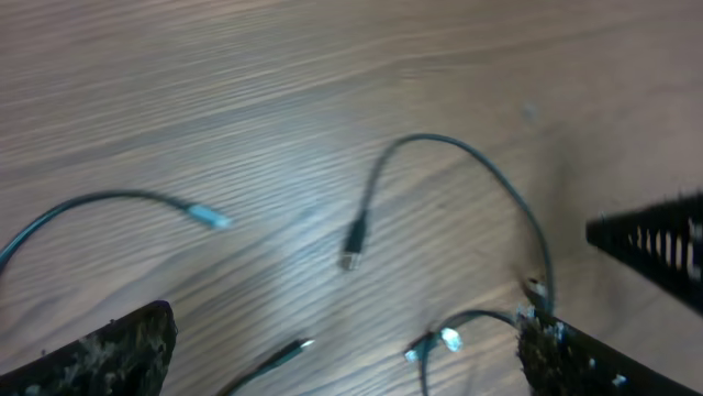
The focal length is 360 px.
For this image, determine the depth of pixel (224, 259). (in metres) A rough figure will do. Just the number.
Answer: 0.26
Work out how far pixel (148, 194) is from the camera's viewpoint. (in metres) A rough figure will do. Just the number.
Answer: 0.25
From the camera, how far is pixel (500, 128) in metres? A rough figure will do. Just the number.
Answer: 0.34
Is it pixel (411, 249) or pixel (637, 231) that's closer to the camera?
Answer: pixel (637, 231)
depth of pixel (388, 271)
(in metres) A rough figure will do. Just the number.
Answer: 0.28
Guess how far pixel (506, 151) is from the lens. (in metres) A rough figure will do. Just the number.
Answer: 0.33
